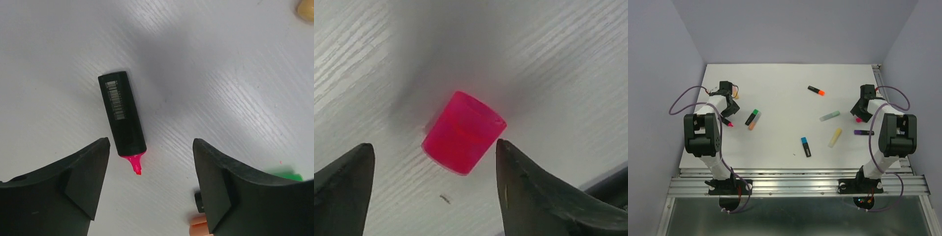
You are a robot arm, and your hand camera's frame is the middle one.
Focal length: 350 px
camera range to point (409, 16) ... 146 mm
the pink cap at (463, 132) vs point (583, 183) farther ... point (583, 183)
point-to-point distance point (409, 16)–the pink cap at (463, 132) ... 54 mm
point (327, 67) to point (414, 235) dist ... 100 mm
